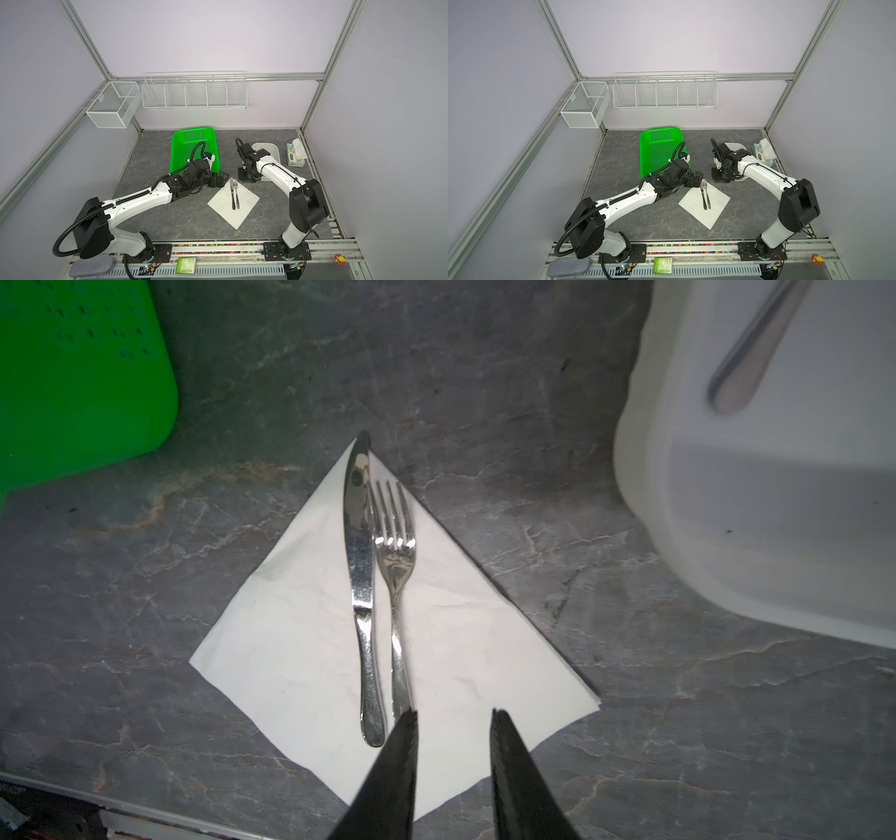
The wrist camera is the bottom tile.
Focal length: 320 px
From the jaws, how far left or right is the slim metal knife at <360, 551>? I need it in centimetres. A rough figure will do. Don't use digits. five centimetres left
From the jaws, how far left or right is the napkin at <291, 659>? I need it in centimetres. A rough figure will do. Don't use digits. eleven centimetres left
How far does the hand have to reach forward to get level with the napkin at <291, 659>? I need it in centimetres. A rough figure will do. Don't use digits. ten centimetres
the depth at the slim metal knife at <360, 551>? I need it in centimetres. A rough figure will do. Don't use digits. eighteen centimetres
